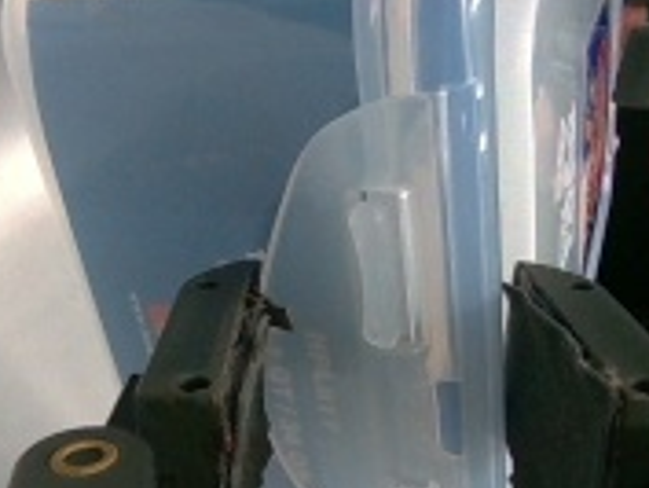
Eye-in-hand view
What's the distance to point <243, 266> from the camera position in inches? Round it.
4 in
Estimate the camera's range to point <295, 210>. Give it in inches. Round it.
4 in
How far away from the viewer does point <78, 23> sit in inches? Round it.
4 in
depth from camera for point <430, 387>
Give it in inches. Round it.
4 in
Distance of point <353, 23> from camera < 4.9 in? Write 1 for yes and 0 for no.
1
